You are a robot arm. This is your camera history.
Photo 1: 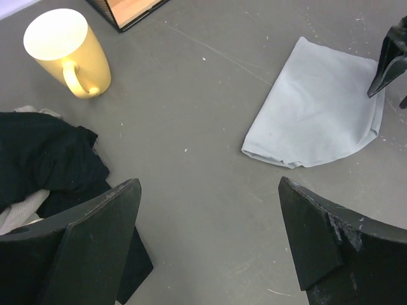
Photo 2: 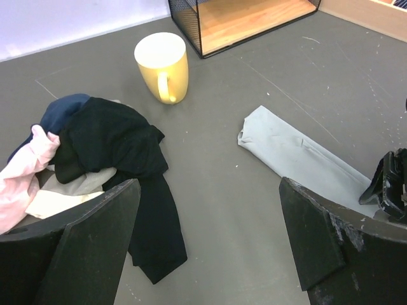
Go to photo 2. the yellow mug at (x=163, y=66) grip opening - 0.078m
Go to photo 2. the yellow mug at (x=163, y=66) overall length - 0.120m
